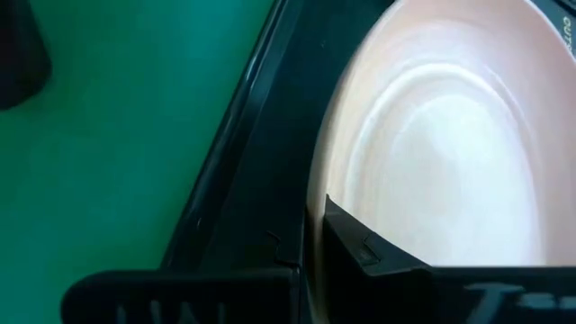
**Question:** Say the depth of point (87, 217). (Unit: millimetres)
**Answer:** 144 millimetres from the camera.

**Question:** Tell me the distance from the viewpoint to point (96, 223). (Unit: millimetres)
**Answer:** The depth is 145 millimetres.

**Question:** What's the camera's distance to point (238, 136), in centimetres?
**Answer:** Estimated at 17.8 centimetres.

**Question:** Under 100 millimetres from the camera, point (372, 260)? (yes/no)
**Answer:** yes

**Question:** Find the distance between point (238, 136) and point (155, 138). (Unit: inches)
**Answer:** Around 1.8 inches, point to point.

